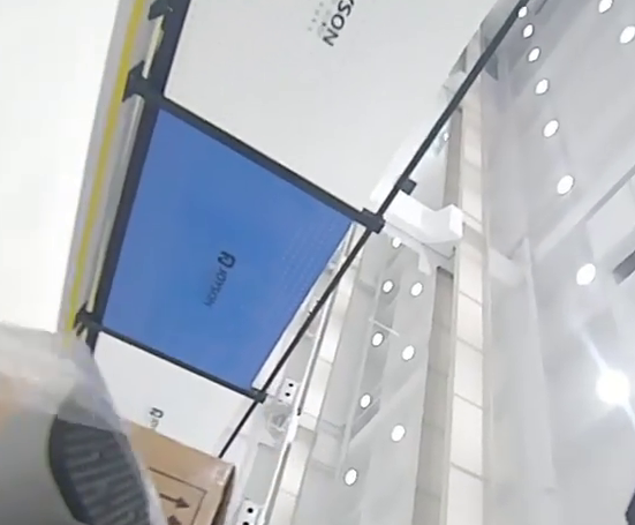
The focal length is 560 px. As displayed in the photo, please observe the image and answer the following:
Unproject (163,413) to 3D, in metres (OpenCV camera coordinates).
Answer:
(-1.045, 1.003, 3.708)

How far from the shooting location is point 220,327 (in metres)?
3.199

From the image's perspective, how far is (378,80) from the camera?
231.4cm

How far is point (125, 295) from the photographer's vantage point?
3210mm

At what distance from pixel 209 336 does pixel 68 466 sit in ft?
10.645

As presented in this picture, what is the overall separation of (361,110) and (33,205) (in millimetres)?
2143

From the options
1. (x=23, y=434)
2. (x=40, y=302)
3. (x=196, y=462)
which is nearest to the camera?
(x=23, y=434)

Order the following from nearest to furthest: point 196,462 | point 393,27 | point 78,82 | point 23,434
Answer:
1. point 23,434
2. point 196,462
3. point 78,82
4. point 393,27

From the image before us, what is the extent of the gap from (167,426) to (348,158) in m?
2.299

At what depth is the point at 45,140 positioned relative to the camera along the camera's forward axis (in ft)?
1.081

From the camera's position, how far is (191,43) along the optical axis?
2.415m

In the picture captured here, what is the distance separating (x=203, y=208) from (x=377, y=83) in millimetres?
1009

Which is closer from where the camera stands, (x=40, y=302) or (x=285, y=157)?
(x=40, y=302)

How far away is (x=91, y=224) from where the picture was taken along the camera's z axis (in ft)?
9.066

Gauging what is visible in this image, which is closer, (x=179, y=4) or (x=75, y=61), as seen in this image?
(x=75, y=61)

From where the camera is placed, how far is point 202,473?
0.271 meters

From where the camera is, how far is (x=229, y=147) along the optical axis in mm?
2610

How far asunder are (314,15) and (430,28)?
0.427 meters

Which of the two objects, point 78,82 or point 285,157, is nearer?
point 78,82

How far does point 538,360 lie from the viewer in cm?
693.7

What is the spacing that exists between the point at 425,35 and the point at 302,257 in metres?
1.122

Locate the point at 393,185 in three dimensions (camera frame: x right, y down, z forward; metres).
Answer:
(0.337, -0.332, 2.533)

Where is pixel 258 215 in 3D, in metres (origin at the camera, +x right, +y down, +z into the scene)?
(-0.270, -0.213, 2.761)
